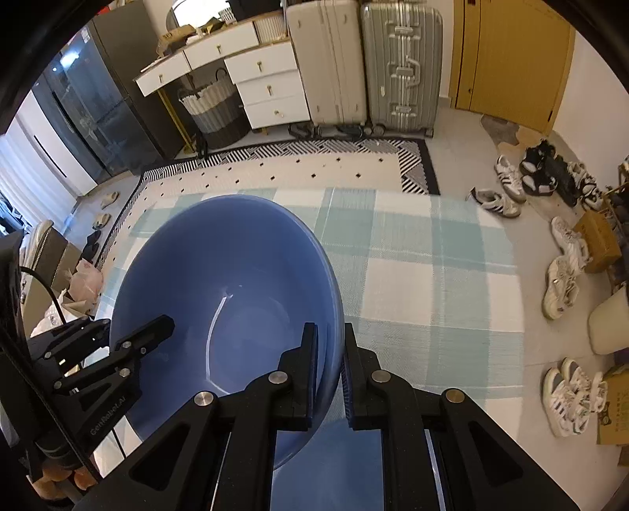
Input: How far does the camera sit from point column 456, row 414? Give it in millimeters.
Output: roughly 57 millimeters
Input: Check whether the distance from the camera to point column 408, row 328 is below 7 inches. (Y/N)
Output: N
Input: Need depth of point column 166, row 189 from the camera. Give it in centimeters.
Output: roughly 130.5 centimeters
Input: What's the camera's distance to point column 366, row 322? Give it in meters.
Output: roughly 0.264 meters
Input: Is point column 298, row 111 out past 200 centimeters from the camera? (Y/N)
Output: N
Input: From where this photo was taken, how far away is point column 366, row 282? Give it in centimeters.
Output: roughly 28.6 centimeters
